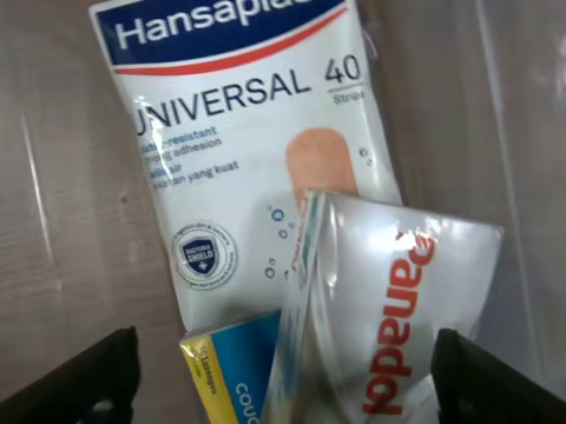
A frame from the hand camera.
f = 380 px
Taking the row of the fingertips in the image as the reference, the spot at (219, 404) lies below it.
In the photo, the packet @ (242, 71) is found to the left of the gripper.
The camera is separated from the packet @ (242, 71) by 11.4 cm.
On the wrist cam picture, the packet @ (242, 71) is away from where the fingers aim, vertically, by 6.0 cm up.
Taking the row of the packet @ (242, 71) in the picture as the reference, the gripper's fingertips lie below it.
